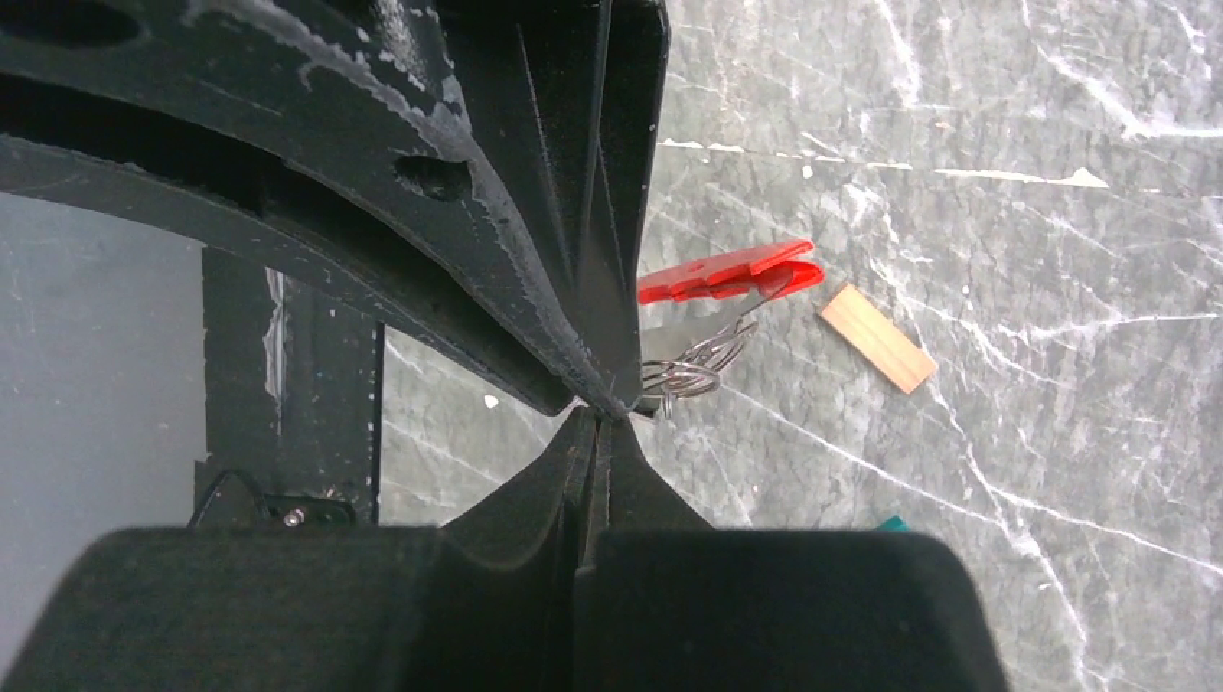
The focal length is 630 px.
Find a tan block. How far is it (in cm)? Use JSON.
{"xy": [877, 336], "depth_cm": 37.6}
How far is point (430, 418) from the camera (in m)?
0.414
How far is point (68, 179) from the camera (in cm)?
6.8
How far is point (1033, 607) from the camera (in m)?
0.414
